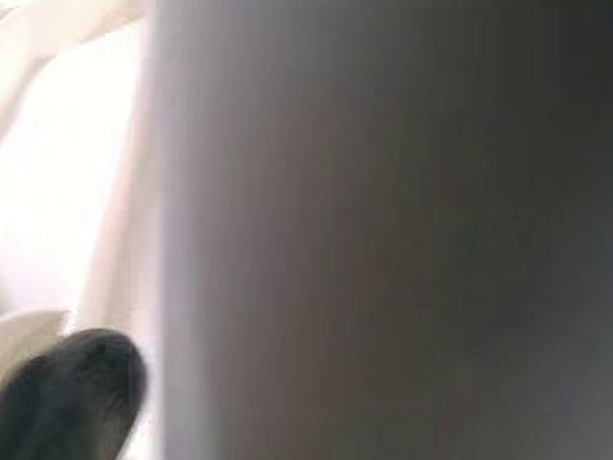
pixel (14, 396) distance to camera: 6.8cm.
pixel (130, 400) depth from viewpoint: 8.0cm.
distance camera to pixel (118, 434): 7.5cm.
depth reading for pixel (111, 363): 8.7cm.
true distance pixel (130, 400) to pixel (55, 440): 1.6cm.
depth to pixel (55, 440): 6.5cm.
